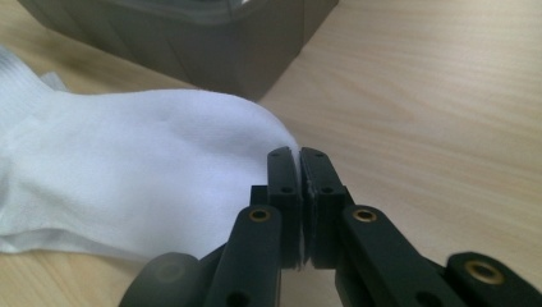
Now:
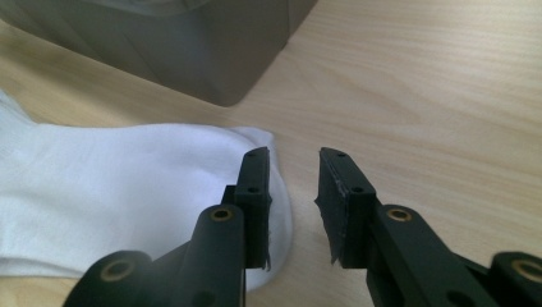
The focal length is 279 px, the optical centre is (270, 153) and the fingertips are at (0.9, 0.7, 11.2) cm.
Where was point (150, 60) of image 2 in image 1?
[185, 62]
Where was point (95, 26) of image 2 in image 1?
[140, 31]
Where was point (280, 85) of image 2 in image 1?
[294, 87]
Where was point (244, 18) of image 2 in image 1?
[270, 29]
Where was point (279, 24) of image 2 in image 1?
[296, 36]
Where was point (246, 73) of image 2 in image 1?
[266, 76]
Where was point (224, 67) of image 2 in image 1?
[250, 69]
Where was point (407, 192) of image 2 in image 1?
[403, 177]
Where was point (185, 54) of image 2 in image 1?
[221, 57]
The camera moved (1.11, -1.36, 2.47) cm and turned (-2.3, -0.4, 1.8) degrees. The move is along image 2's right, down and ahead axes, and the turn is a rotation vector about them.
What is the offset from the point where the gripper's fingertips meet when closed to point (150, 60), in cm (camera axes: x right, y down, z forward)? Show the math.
In image 1: (185, 62)
Lens distortion: small
Corrected for the turn = (185, 62) rotated by (2.3, 0.4, -1.8) degrees = (183, 52)
Parallax in x = 183 - 150 = 33 px
Pixels from centre = 183 - 270 = -87 px
Depth = (focal length * move right - pixels from centre * move ahead) / parallax = (279 * 1.11 - (-87) * 2.47) / 33 = (309.69 - (-214.89)) / 33 = 524.58 / 33 = 15.9 cm
Right of the camera = (x - centre x) * depth / focal length = (150 - 270) * 15.9 / 279 = -6.8 cm
Down from the camera = (y - centre y) * depth / focal length = (60 - 153) * 15.9 / 279 = -5.3 cm
Offset = (right, down, depth) - fingertips = (-6.8, -5.3, 15.9) - (0.9, 0.7, 11.2) = (-7.7, -6.0, 4.7) cm
Between the fingers? no
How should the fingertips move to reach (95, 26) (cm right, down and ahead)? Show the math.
In image 1: (140, 31)
Lens distortion: small
Corrected for the turn = (140, 31) rotated by (2.3, 0.4, -1.8) degrees = (136, 22)
Parallax in x = 136 - 95 = 41 px
Pixels from centre = 136 - 270 = -134 px
Depth = (focal length * move right - pixels from centre * move ahead) / parallax = (279 * 1.11 - (-134) * 2.47) / 41 = (309.69 - (-330.98)) / 41 = 640.67 / 41 = 15.6 cm
Right of the camera ≈ -9.9 cm
Down from the camera ≈ -7.2 cm
Offset = (right, down, depth) - fingertips = (-9.9, -7.2, 15.6) - (0.9, 0.7, 11.2) = (-10.8, -7.9, 4.4) cm
Between the fingers? no
